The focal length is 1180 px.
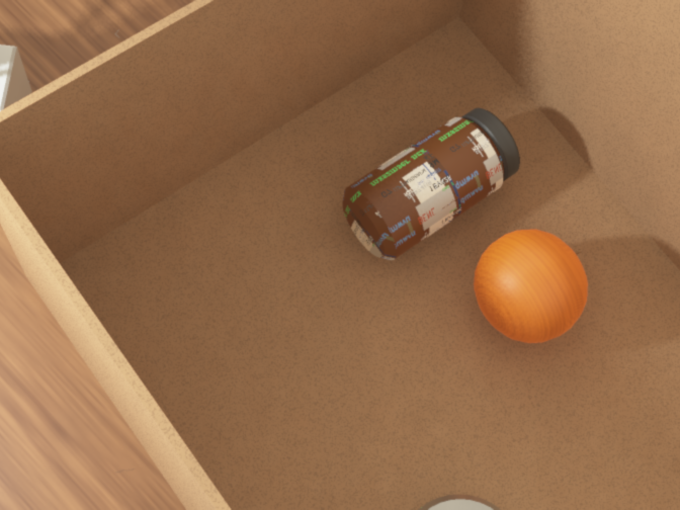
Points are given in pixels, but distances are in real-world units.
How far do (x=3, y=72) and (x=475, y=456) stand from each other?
0.424 metres

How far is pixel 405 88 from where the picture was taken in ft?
3.020

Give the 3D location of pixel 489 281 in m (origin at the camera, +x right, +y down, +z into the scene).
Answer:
(0.101, 0.018, 0.802)

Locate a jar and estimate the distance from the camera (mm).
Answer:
(430, 183), 825 mm

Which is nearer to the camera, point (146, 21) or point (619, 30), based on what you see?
point (619, 30)

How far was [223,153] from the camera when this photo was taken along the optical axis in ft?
2.860

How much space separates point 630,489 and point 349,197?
28.1 centimetres

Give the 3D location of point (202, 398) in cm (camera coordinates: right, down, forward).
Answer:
(-9.5, 9.9, 81.9)

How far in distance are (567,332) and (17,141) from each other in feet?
1.351

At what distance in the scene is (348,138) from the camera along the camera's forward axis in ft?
2.956

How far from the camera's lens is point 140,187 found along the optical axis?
0.829 metres

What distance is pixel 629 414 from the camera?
2.748 feet

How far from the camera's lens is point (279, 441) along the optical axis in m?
0.812

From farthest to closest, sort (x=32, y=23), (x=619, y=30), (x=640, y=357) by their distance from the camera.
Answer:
(x=32, y=23) > (x=640, y=357) > (x=619, y=30)

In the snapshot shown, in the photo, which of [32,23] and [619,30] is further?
[32,23]

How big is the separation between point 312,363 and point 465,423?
115mm

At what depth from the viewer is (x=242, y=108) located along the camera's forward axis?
2.723 ft

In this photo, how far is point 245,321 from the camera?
0.841m
